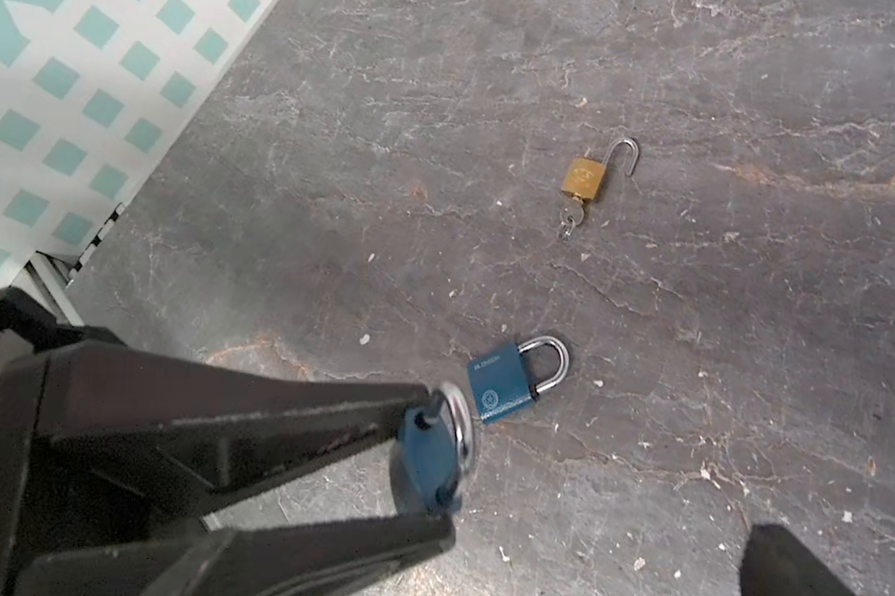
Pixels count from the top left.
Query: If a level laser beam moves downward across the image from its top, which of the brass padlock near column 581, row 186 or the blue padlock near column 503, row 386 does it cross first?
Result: the brass padlock
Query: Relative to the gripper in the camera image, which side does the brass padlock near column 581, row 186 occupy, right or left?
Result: right
